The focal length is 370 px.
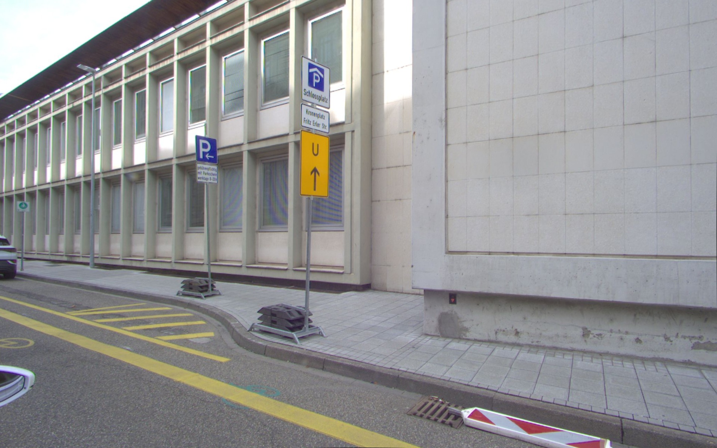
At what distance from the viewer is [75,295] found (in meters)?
9.78

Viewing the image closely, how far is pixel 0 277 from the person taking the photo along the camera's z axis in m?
13.5

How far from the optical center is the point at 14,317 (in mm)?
6817

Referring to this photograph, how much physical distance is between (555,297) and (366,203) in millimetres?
5457

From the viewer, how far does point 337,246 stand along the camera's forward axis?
9911mm

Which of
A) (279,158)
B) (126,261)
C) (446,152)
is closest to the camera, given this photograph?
(446,152)

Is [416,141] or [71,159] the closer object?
[416,141]

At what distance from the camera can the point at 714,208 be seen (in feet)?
13.0

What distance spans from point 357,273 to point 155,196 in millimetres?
10196

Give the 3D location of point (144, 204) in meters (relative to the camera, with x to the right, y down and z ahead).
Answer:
(-9.05, -1.06, 15.49)

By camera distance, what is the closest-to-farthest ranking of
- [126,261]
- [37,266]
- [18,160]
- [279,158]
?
[279,158] → [126,261] → [37,266] → [18,160]

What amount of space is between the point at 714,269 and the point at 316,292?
24.0ft

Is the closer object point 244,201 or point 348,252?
point 348,252

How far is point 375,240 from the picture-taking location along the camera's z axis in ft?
31.1

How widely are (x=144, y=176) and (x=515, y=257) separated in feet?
50.9

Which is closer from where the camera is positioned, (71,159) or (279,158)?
(279,158)

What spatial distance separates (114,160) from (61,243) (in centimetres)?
701

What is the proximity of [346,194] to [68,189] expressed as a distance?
17.5m

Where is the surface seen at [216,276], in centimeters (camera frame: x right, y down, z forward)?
(-485, 149, 1245)

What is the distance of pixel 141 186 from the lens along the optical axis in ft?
51.4

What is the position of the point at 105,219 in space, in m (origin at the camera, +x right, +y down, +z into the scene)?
(-11.60, -0.49, 16.75)

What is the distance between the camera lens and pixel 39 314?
7.25 meters

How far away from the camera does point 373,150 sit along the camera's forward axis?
9.55m
